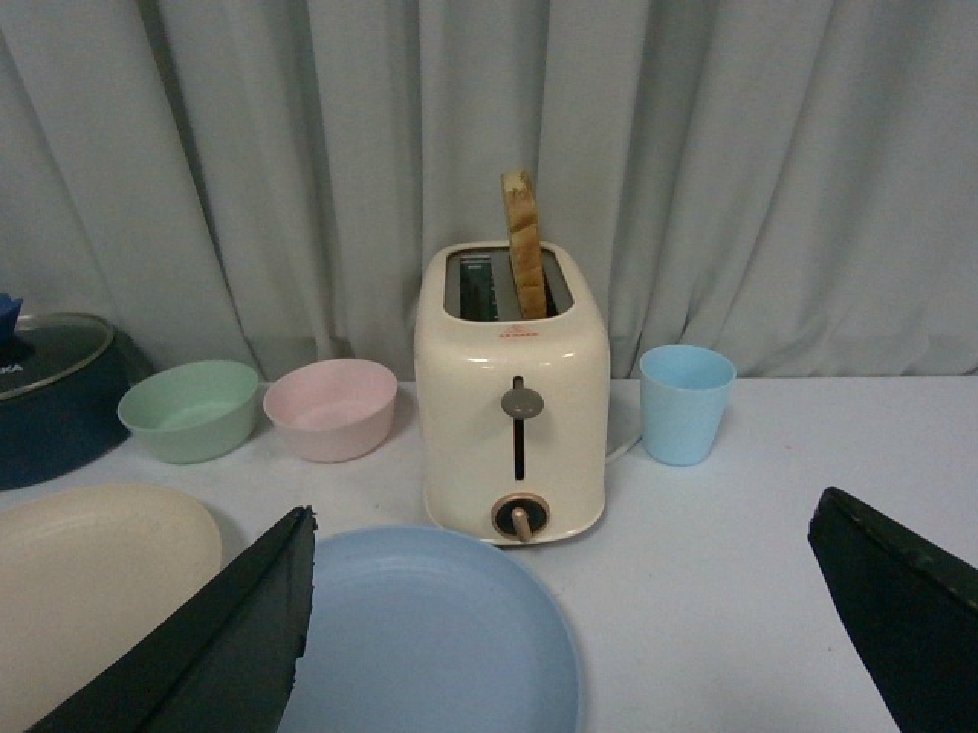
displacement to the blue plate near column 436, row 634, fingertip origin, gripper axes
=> Roughly 4.1 cm left, 25.5 cm down and 16.6 cm forward.
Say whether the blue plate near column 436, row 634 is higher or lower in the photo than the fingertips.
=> The blue plate near column 436, row 634 is lower in the photo.
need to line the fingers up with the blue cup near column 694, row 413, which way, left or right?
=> Hmm, right.
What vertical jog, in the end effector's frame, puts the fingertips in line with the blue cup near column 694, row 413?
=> In gripper coordinates, the vertical correction needed to align with the blue cup near column 694, row 413 is 19.4 cm down.
